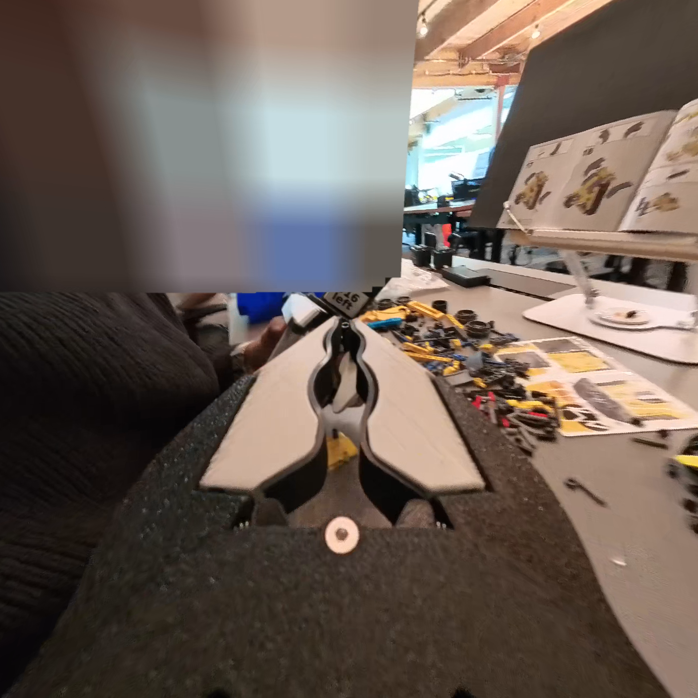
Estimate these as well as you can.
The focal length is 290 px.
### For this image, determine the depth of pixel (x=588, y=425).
28 centimetres

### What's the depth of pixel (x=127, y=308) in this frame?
22 centimetres

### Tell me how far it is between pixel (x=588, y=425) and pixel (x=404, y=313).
34 centimetres

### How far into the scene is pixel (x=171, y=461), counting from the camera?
7 centimetres

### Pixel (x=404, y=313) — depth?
57 centimetres

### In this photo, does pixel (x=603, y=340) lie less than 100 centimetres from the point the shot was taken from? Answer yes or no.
yes

